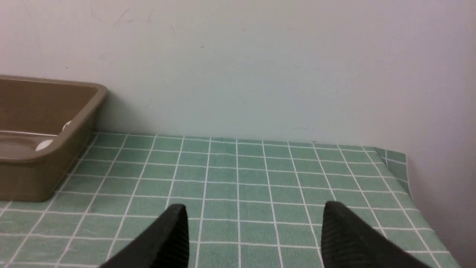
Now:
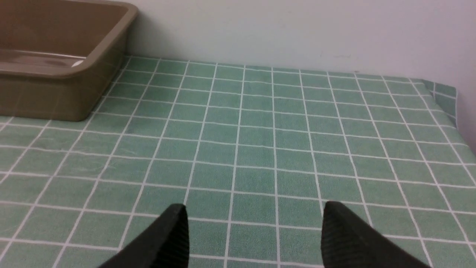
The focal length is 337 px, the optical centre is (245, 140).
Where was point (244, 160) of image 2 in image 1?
[208, 236]
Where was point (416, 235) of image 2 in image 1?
out of view
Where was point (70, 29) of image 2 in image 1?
[39, 109]
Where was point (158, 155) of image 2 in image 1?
[121, 234]
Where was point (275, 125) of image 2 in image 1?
[239, 197]
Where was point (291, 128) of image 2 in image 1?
[254, 200]
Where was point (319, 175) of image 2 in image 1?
[281, 248]
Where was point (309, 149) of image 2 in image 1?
[272, 221]
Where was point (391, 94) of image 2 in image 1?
[347, 162]
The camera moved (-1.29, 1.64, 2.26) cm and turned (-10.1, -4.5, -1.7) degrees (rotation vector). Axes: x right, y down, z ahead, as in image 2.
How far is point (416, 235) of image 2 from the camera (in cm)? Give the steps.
In image 1: out of view, so can't triangulate
Depth by eye ≈ 33.4 cm
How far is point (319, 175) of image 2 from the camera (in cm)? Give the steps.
In image 1: (281, 248)
Lens distortion: small
Without the rotation = (281, 248) rotated by (10.1, 4.5, 1.7) degrees = (304, 188)
Parallax in x = 304 - 319 = -15 px
Pixels from centre = 304 - 245 = 59 px
Depth = (focal length × move right - pixels from centre × move ahead) / parallax = (337 × (-1.29) - 59 × 2.26) / (-15) = (-434.73 - 133.34) / (-15) = -568.07 / (-15) = 37.9 cm
